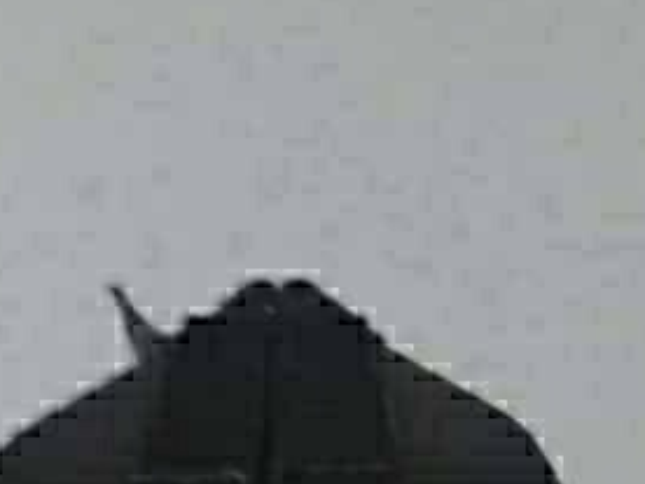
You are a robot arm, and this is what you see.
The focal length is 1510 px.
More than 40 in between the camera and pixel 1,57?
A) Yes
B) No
B
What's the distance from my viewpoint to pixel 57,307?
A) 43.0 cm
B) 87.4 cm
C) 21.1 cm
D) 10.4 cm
A
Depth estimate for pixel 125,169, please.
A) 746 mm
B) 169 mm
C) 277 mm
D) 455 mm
D
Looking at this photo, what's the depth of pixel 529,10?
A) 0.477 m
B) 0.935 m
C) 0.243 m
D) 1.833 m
A
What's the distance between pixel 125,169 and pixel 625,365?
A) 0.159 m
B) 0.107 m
A
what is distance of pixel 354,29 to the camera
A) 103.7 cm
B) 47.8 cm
B
